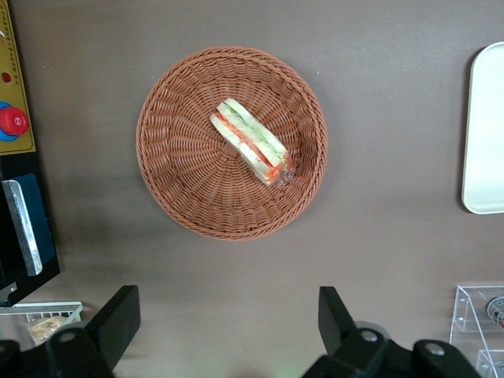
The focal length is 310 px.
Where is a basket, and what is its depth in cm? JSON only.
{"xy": [182, 182], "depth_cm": 53.5}
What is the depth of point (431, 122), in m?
0.485
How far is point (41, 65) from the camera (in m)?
0.498
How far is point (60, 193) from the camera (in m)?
0.555
